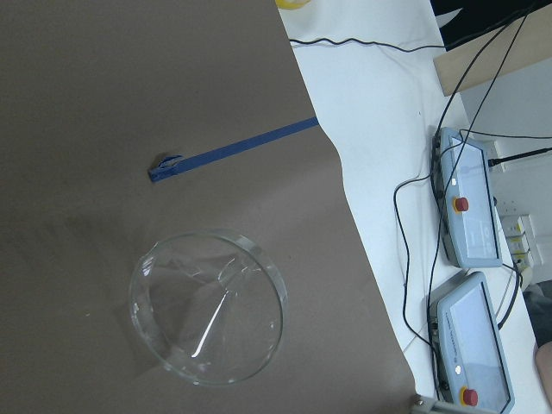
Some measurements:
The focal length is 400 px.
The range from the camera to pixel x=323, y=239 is 44 cm.
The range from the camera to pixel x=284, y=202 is 41 cm.
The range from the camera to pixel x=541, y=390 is 102 cm.
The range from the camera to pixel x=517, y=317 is 100 cm.
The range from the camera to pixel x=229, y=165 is 37 cm.
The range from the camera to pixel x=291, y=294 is 40 cm.
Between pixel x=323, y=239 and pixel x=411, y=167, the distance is 42 cm.
